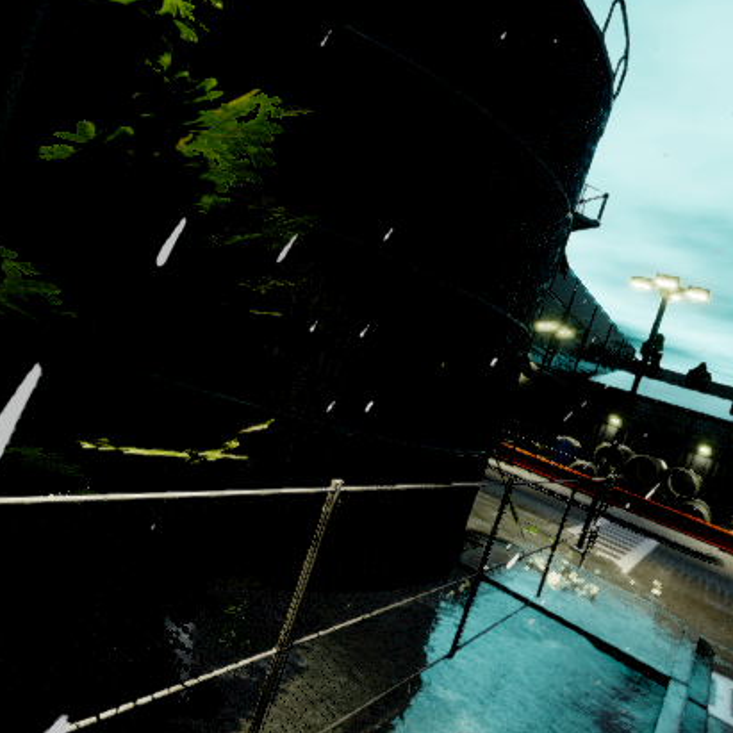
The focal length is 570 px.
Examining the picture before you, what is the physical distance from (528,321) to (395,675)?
8409 mm

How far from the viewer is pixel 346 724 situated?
280 inches

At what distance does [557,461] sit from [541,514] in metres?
18.2

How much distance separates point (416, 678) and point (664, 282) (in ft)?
54.2

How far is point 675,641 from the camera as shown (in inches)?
567

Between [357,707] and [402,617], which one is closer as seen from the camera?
[357,707]

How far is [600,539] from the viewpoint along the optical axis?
83.5ft

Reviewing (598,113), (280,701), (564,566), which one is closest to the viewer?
(280,701)

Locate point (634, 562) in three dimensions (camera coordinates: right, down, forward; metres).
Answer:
(10.34, 7.60, 23.14)

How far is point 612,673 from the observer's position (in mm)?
12156

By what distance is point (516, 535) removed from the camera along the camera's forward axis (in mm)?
20094

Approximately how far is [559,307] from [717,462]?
50.2 ft

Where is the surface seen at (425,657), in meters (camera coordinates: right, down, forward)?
(0.92, 4.69, 9.48)

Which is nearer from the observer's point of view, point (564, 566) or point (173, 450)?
point (173, 450)

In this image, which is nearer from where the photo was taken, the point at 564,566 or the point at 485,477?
the point at 564,566

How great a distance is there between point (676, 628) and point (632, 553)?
9.85 metres

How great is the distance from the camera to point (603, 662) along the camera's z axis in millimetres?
12350

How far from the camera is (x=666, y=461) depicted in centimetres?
4329

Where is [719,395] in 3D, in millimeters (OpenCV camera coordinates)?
(46509, 3640, 78586)

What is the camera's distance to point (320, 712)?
7.15 m

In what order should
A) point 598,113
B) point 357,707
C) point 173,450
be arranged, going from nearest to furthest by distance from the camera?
point 173,450, point 357,707, point 598,113

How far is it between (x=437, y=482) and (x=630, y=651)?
547 cm

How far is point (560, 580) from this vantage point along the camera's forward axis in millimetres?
16088
